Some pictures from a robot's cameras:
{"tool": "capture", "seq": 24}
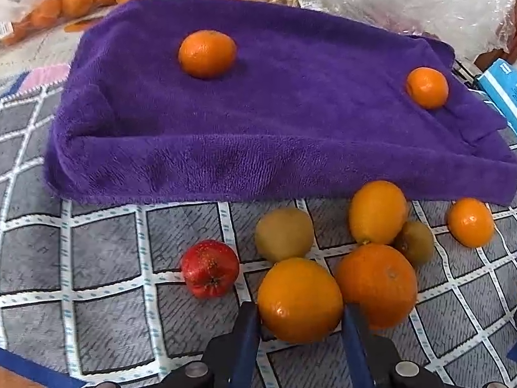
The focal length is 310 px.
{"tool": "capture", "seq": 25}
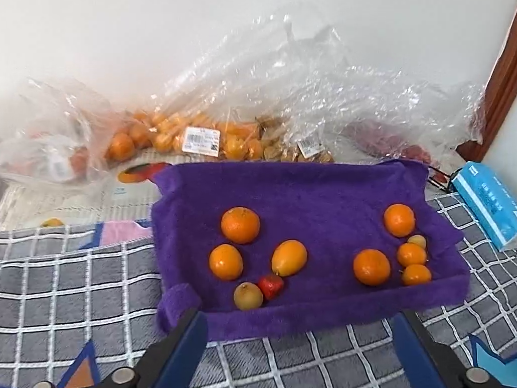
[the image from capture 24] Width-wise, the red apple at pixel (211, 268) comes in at 2.4 centimetres.
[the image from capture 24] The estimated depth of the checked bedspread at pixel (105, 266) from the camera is 11.8 centimetres.
